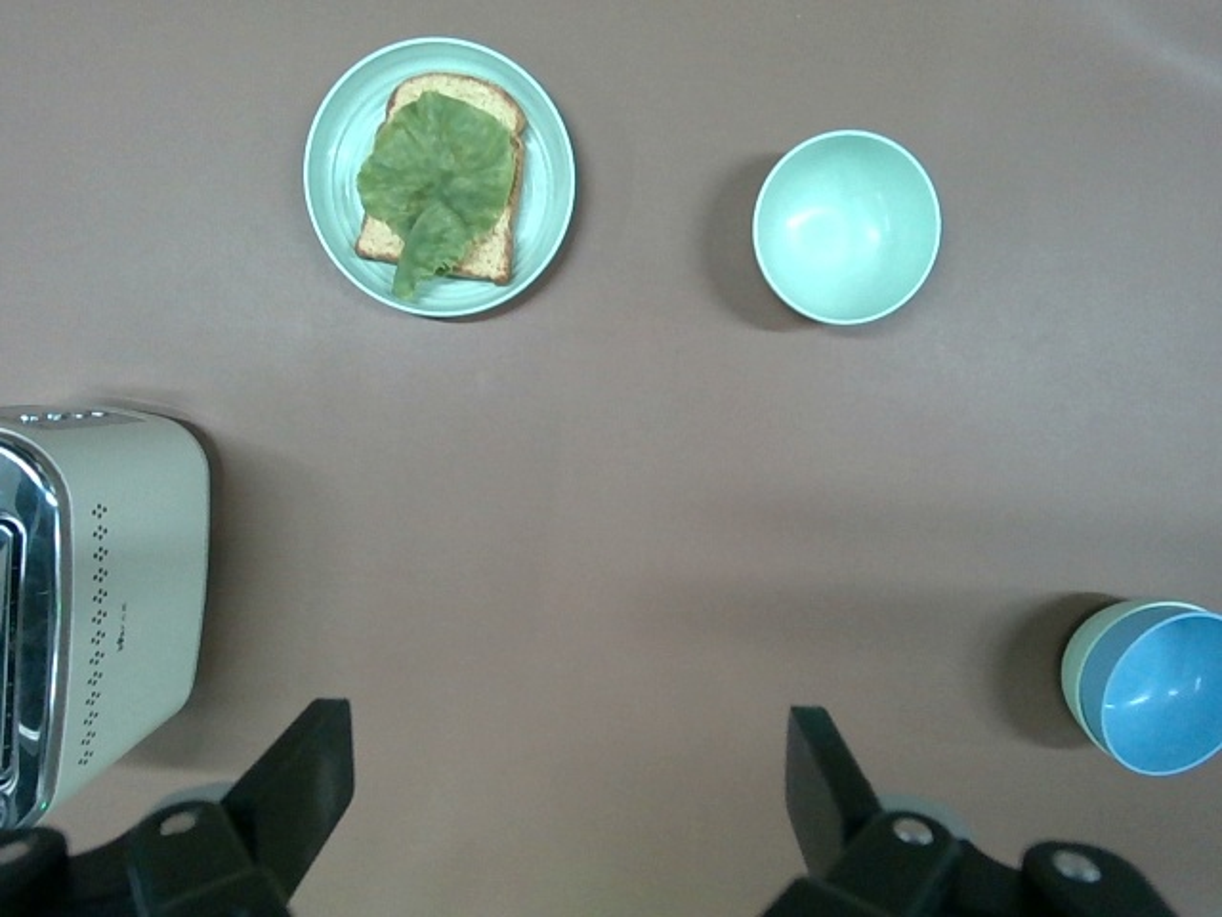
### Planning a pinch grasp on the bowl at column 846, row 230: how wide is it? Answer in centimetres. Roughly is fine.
13 centimetres

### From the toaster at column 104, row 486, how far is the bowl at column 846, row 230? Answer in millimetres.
539 millimetres

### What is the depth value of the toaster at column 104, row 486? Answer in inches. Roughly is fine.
18 inches

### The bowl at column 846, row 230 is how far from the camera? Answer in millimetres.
567 millimetres

